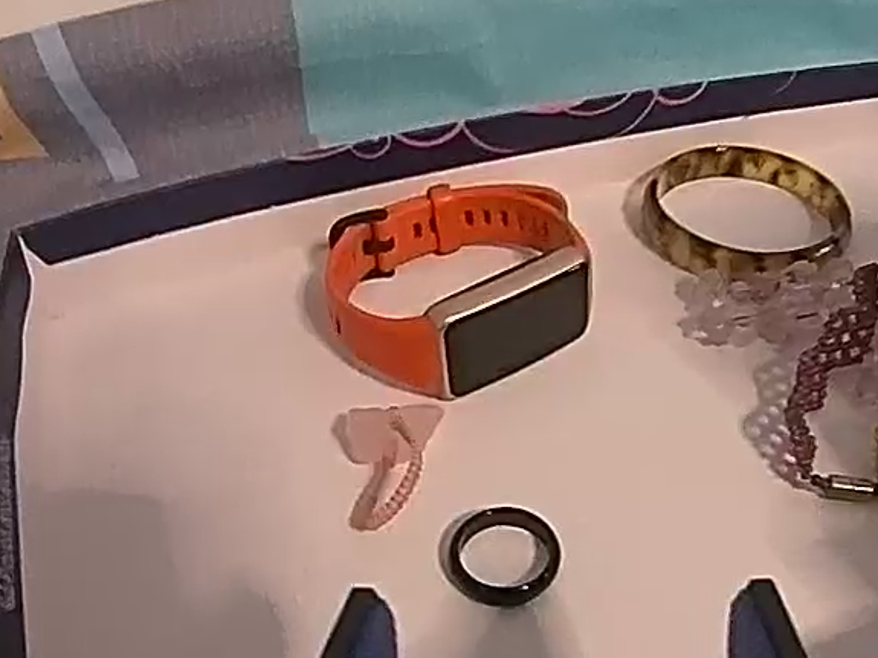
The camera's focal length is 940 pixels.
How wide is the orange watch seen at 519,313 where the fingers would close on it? 2.4 inches
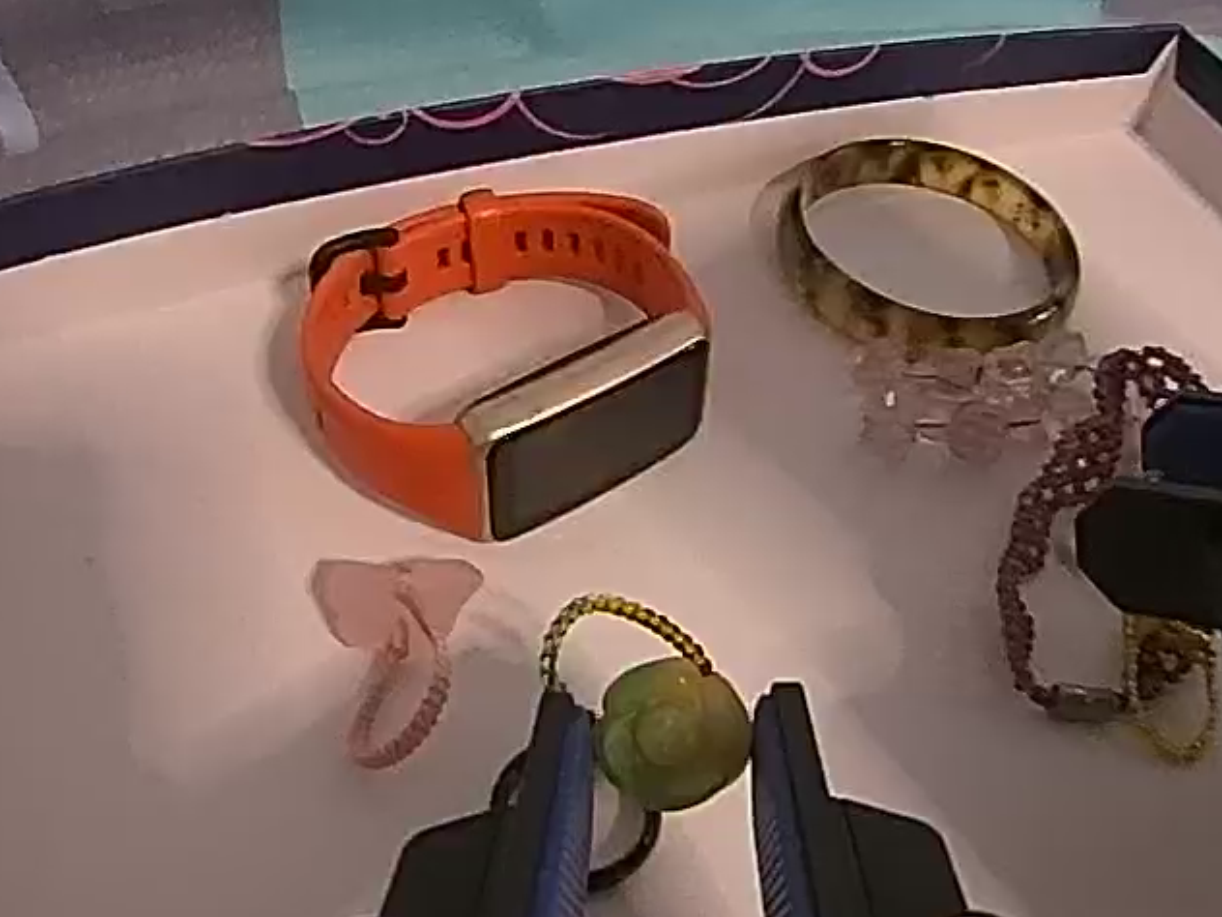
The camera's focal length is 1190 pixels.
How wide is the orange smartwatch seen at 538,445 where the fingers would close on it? 2.6 inches
